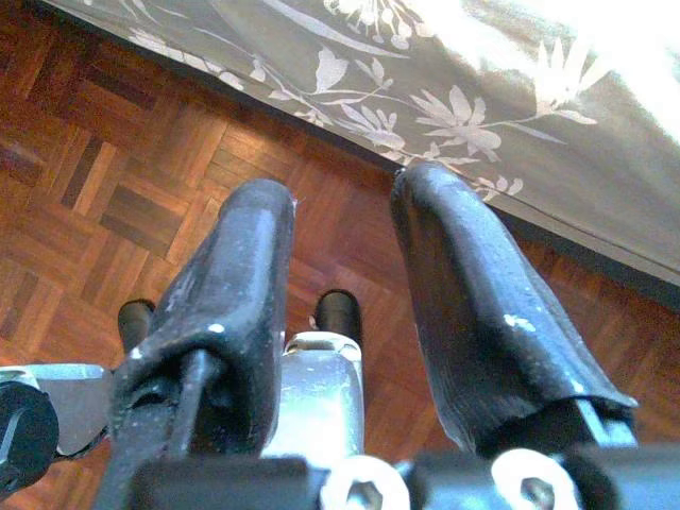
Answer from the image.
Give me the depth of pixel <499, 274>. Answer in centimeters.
It's 6.2 centimetres away.
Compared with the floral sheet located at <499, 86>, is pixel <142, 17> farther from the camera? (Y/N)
Y
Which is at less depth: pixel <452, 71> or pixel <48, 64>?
pixel <452, 71>
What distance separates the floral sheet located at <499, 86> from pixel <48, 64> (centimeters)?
Roughly 75.9 centimetres in a straight line.
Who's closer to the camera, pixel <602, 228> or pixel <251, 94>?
pixel <602, 228>
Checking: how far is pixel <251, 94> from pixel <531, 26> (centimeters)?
It's about 31.6 centimetres.
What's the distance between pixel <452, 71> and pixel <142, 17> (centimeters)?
Around 35.2 centimetres.
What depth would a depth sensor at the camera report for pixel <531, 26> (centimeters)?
Looks like 26.8 centimetres.
